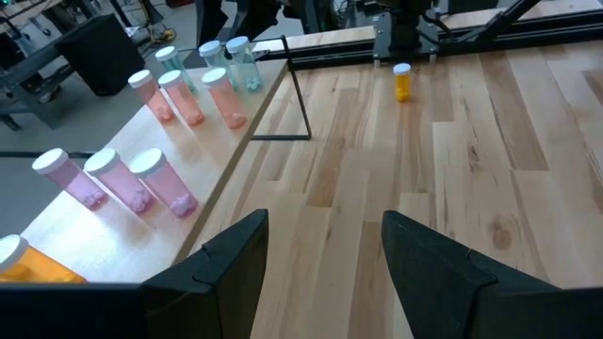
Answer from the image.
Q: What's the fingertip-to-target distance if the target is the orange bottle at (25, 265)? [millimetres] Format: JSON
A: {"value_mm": 216}
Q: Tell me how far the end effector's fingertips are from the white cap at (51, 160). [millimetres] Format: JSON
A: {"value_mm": 274}
